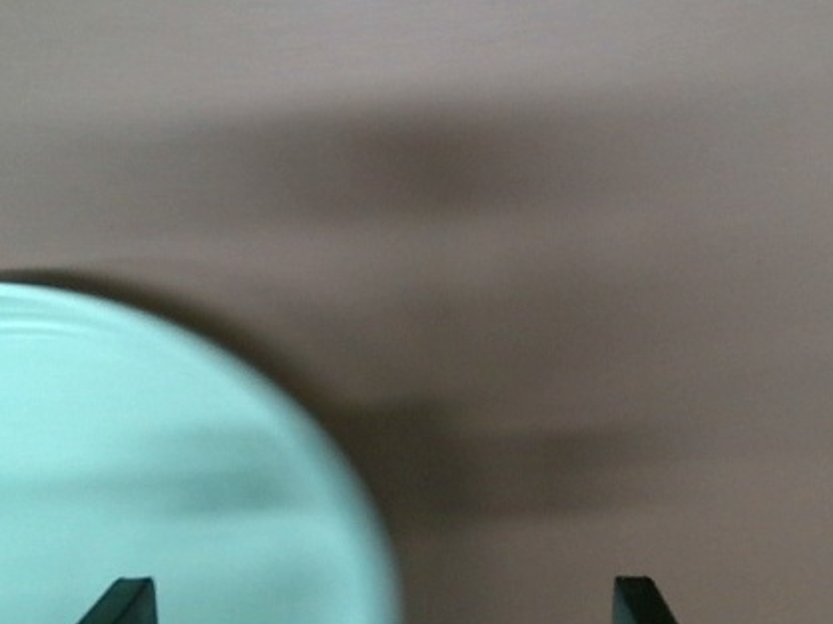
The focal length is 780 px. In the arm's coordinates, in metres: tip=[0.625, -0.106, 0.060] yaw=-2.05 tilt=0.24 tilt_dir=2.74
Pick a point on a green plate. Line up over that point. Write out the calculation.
Green plate: at (12, 447)
Spot straight below the gripper: (396, 440)
Offset right in the picture ≈ -0.109 m
Offset up in the picture ≈ 0.004 m
Picture right, in the arm's axes = (cos(yaw), sin(yaw)) = (cos(-2.05), sin(-2.05)) = (-0.461, -0.887)
Picture up, in the arm's axes = (-sin(yaw), cos(yaw)) = (0.887, -0.461)
Move = offset right × picture right + offset up × picture up = -0.109 × (-0.461, -0.887) + 0.004 × (0.887, -0.461) = (0.054, 0.095) m
New position = tip + move = (0.625, -0.106) + (0.054, 0.095) = (0.679, -0.011) m
Distance to move = √(0.054² + 0.095²) = 0.109 m
Already lined up (within 0.02 m)? 0.109 ≥ 0.02, so no
